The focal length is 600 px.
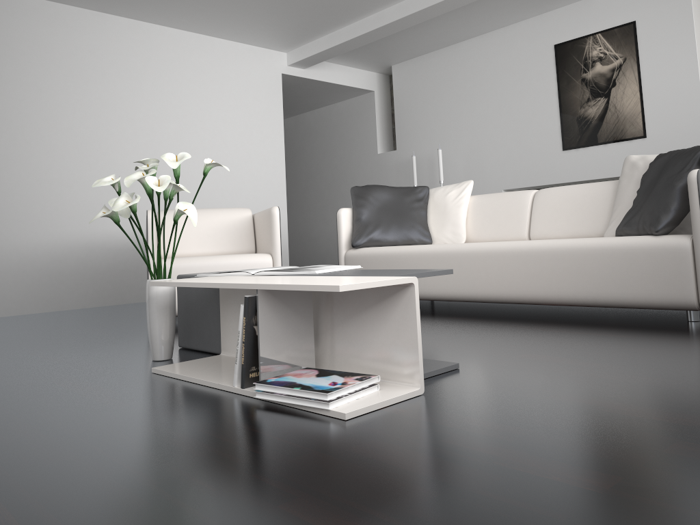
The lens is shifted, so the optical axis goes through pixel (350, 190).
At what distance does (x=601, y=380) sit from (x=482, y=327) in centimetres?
111

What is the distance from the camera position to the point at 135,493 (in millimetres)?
1046

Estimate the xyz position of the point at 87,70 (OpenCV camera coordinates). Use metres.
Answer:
(-2.20, -1.01, 5.05)

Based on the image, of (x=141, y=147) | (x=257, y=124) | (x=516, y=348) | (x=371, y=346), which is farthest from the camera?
(x=257, y=124)

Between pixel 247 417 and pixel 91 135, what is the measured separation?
4.15 metres

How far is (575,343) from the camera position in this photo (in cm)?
225

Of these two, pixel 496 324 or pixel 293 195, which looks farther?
pixel 293 195

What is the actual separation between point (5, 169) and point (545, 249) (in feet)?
12.9

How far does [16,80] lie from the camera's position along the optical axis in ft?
15.3

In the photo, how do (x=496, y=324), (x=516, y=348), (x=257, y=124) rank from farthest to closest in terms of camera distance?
(x=257, y=124)
(x=496, y=324)
(x=516, y=348)

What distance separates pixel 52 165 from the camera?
15.7 feet

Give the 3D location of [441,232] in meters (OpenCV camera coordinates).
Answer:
(0.62, 0.28, 4.03)

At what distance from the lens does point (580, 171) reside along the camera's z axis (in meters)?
5.42

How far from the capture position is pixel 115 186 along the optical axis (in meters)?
2.30

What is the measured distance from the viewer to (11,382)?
2.05m

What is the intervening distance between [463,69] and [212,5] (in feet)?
8.91

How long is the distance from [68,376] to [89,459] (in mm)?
985

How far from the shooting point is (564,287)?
9.67ft

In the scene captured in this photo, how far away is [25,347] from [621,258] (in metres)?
2.81

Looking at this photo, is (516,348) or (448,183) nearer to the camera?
(516,348)

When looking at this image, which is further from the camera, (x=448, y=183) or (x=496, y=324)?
(x=448, y=183)

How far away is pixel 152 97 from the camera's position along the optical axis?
542 cm

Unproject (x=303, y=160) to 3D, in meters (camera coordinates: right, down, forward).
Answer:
(-0.64, -0.41, 8.40)
